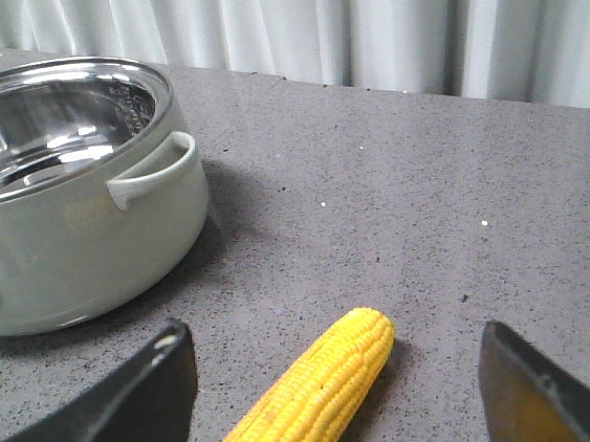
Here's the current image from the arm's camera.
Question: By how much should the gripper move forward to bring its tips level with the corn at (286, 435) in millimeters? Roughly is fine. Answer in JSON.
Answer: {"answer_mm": 115}

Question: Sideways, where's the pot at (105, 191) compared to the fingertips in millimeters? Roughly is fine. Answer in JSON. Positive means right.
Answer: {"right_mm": -153}

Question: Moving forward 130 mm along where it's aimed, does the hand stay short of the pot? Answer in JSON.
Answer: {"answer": true}

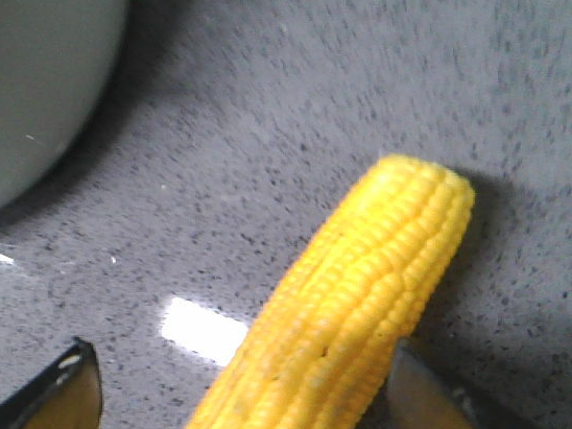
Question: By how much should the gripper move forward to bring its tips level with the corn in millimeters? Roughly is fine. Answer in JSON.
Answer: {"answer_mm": 34}

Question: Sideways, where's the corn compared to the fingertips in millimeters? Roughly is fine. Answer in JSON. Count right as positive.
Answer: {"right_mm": 9}

